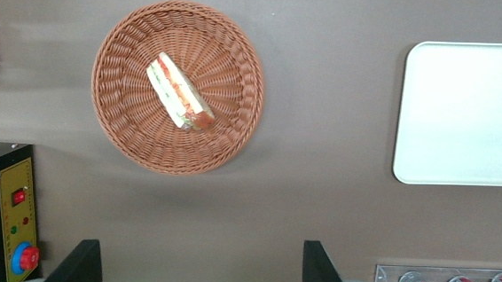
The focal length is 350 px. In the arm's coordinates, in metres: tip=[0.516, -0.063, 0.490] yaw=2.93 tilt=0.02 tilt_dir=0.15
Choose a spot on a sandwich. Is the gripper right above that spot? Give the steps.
Sandwich: at (187, 108)
Where the gripper would land: (227, 119)
Offset right in the picture ≈ -0.057 m
Offset up in the picture ≈ 0.031 m
Picture right, in the arm's axes = (cos(yaw), sin(yaw)) = (cos(2.93), sin(2.93)) = (-0.978, 0.210)
Picture up, in the arm's axes = (-sin(yaw), cos(yaw)) = (-0.210, -0.978)
Move = offset right × picture right + offset up × picture up = -0.057 × (-0.978, 0.210) + 0.031 × (-0.210, -0.978) = (0.049, -0.042) m
Target = tip + move = (0.516, -0.063) + (0.049, -0.042) = (0.565, -0.105) m
Length of the move = √(0.049² + (-0.042)²) = 0.065 m
Lined up (within 0.02 m)? 0.065 ≥ 0.02, so no
